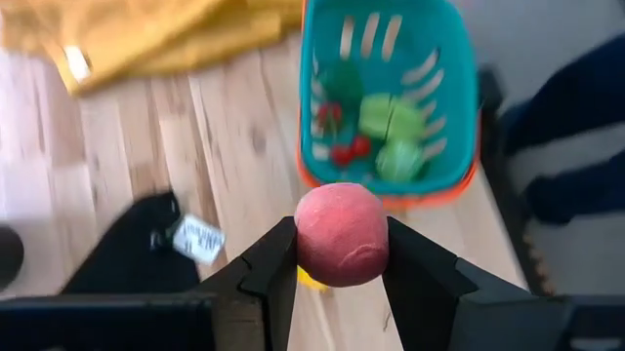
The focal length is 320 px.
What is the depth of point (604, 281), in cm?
119.6
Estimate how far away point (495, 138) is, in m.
0.367
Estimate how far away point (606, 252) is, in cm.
122.1
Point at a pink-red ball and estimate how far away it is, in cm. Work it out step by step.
Position in the image: (342, 229)
Edge pixels: (338, 183), (345, 287)
Size in pixels = sqrt((345 - 338)^2 + (287 - 183)^2) = 104 px
Physical size: about 3.3 cm
Distance from the camera = focal length * physical size / size in pixels = 320 * 3.3 / 104 = 10.2 cm
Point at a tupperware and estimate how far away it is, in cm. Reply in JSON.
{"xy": [323, 127], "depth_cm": 36.8}
